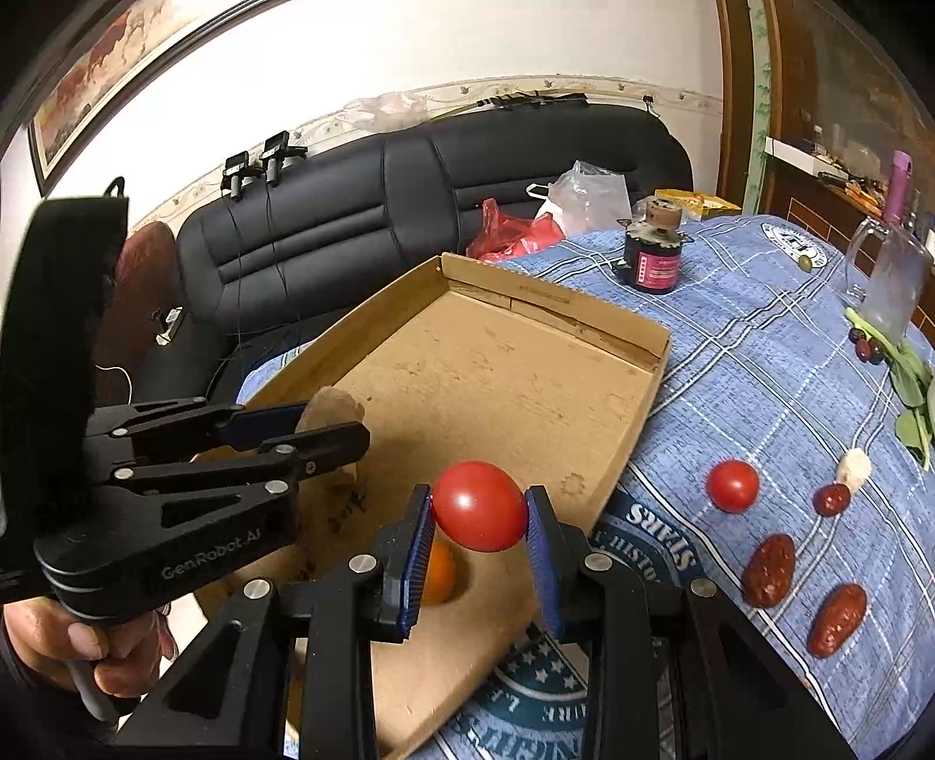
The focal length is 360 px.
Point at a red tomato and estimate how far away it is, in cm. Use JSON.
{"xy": [478, 505], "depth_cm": 10.3}
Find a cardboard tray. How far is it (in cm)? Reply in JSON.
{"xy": [466, 360], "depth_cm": 25.7}
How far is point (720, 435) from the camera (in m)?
0.198
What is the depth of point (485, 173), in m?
0.899
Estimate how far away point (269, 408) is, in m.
0.149
